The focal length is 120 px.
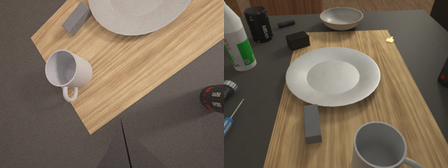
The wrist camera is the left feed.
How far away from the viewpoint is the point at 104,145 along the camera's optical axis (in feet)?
0.989

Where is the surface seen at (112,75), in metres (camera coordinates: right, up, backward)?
(0.000, 0.021, -0.307)

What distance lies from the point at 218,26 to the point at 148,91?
20.1 centimetres

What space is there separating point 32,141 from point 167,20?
48.6cm

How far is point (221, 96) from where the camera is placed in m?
0.181

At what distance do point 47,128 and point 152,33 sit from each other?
1.262ft

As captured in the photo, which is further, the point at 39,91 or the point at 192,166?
the point at 39,91

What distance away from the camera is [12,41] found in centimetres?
40.6

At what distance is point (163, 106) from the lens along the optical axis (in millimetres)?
272

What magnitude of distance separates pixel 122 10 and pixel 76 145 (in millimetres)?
374

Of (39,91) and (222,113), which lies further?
(39,91)

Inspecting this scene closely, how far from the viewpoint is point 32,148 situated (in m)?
0.356

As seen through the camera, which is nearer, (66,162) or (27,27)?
(66,162)

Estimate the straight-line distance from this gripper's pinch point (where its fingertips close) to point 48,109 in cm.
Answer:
30.7

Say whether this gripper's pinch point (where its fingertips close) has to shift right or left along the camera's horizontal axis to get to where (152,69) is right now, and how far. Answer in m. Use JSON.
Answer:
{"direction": "right", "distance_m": 0.087}

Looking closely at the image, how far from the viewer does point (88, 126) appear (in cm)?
31.5

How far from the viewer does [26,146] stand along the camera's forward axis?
36.3cm

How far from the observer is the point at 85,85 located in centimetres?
32.5

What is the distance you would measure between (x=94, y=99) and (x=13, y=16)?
0.412 meters

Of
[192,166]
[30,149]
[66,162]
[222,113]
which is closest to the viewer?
[222,113]

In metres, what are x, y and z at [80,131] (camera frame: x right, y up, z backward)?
(-0.085, -0.128, -0.321)

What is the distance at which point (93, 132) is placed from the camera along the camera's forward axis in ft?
1.019

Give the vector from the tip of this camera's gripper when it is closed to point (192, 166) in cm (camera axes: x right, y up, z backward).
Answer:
(16.0, -13.4, -13.2)

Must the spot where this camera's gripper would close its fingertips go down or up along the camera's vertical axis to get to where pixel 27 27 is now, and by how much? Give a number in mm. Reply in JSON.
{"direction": "up", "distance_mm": 224}

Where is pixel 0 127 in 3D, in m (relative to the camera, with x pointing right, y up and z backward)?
(-0.371, -0.143, -0.395)

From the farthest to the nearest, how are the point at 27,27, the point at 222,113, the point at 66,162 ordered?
the point at 27,27 > the point at 66,162 > the point at 222,113

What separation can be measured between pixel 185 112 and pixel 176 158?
0.338 feet
